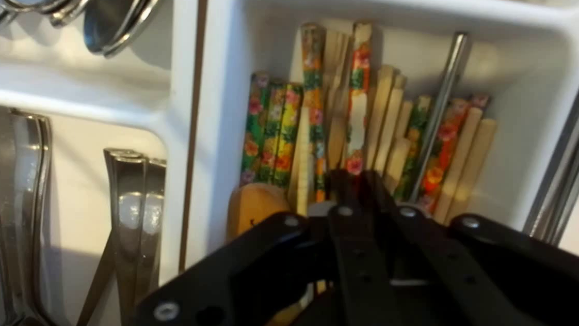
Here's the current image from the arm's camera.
I want to know how far the chopstick near <360, 66> is from the rounded wooden handle near <256, 203>. (in centimeters) Roughly is fine. Reply in plain English.
Going straight from the chopstick near <360, 66> to the rounded wooden handle near <256, 203> covers 7 centimeters.
I need to know if the rounded wooden handle near <256, 203> is closer than 9 centimeters to the camera.
nope
distance from camera to the point at <516, 175> in centimeters? Roughly is fine. Reply in plain English.
The image puts the point at <516, 175> at a depth of 14 centimeters.
How far does the camera sit from the chopstick near <360, 66> in centimeters? Roughly is fine. Reply in plain English.
The camera's distance to the chopstick near <360, 66> comes out to 15 centimeters.
